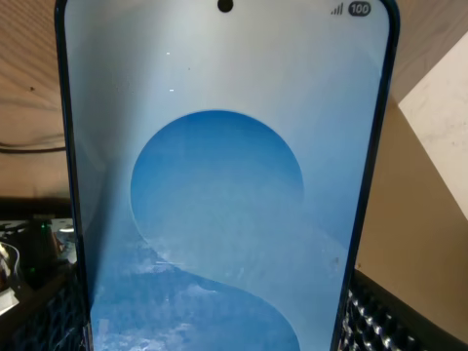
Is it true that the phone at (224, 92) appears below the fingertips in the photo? no
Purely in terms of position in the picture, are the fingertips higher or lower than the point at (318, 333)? higher
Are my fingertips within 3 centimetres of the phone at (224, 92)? no
